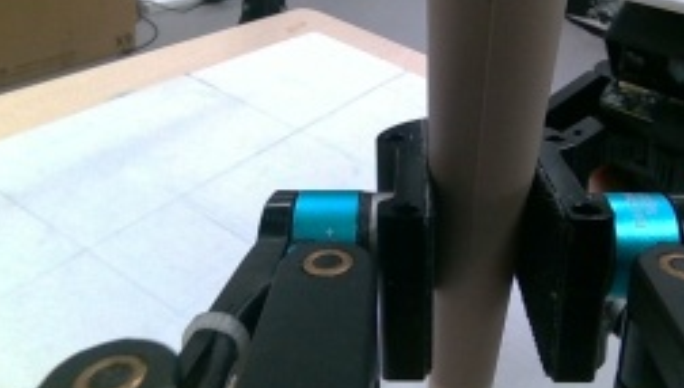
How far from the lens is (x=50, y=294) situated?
337 mm

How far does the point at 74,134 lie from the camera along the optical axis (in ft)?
1.493

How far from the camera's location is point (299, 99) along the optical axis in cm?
55.4

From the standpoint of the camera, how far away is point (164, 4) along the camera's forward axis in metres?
2.315

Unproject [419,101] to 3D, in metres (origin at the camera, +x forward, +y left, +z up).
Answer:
(0.591, -0.080, 0.094)

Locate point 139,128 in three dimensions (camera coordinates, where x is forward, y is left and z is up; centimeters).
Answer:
(47.2, 15.4, 5.1)

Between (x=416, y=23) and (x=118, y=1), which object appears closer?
(x=118, y=1)

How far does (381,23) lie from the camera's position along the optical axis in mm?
2607

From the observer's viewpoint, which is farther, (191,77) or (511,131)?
(191,77)

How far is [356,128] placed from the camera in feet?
1.719

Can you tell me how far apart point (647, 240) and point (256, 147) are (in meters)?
0.416

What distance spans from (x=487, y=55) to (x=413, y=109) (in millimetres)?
511

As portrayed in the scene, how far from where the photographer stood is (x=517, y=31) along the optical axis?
0.068 metres

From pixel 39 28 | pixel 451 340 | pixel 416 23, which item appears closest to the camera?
pixel 451 340

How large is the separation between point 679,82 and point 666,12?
0.026 meters

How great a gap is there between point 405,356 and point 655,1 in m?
0.158

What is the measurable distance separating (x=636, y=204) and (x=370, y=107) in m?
0.491

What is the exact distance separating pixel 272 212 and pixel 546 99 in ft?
0.138

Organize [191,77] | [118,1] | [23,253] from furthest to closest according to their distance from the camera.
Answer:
[118,1]
[191,77]
[23,253]

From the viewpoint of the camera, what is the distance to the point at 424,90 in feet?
2.007

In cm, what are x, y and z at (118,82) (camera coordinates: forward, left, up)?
(55.3, 20.0, 10.2)

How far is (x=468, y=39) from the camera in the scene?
0.070m
